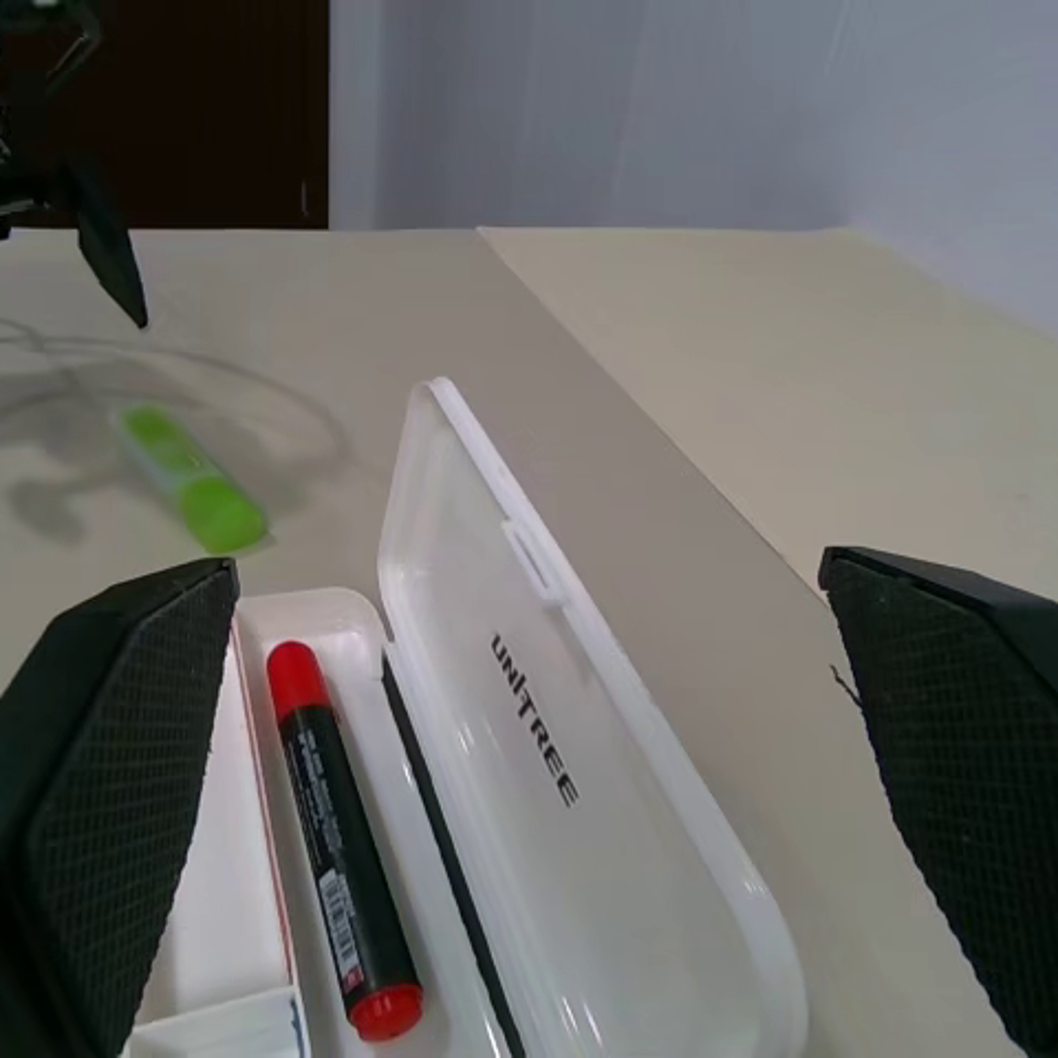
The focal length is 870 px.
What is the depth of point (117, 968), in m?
0.068
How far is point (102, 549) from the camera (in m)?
0.332
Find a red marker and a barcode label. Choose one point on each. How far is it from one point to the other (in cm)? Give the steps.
Red marker: pixel (378, 981), depth ~ 18.4 cm
Barcode label: pixel (329, 887), depth ~ 20.2 cm
Gap in the image plane ~ 1.8 cm
Depth gap = 20.2 - 18.4 = 1.8 cm
Distance = sqrt(gap in the image plane**2 + depth gap**2) = sqrt(1.8**2 + 1.8**2) = 2.5 cm
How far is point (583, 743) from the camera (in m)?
0.176
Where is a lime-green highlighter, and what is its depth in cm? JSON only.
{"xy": [221, 516], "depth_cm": 35.1}
